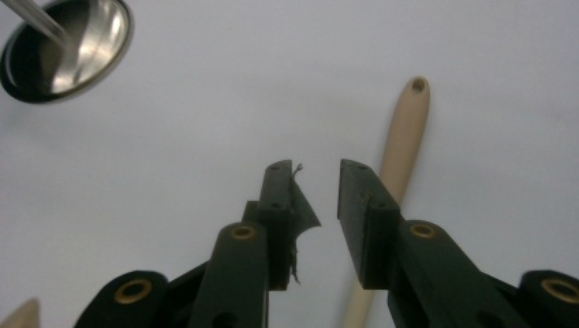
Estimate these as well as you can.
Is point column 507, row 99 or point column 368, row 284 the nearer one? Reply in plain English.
Of the two, point column 507, row 99 and point column 368, row 284, the one nearest the camera is point column 368, row 284.
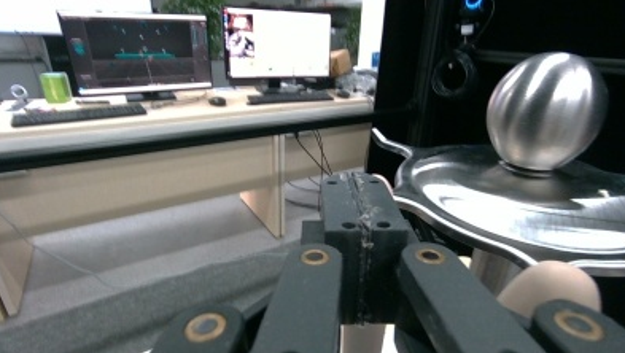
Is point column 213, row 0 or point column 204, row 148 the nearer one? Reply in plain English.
Of the two, point column 213, row 0 and point column 204, row 148, the one nearest the camera is point column 204, row 148.
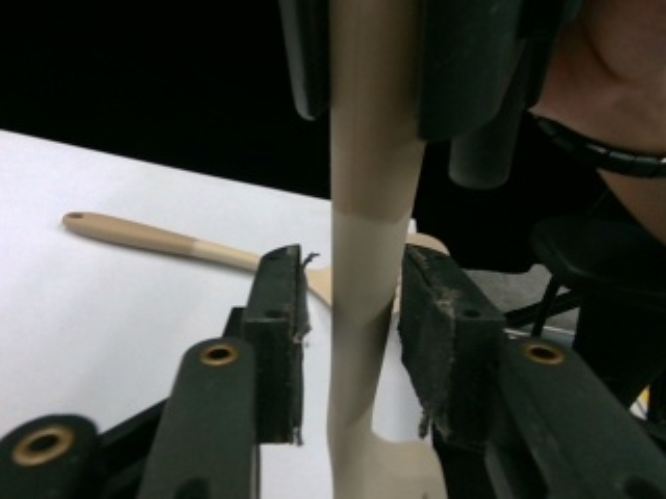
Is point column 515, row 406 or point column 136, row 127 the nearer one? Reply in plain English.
Of the two, point column 515, row 406 and point column 136, row 127, the one nearest the camera is point column 515, row 406.
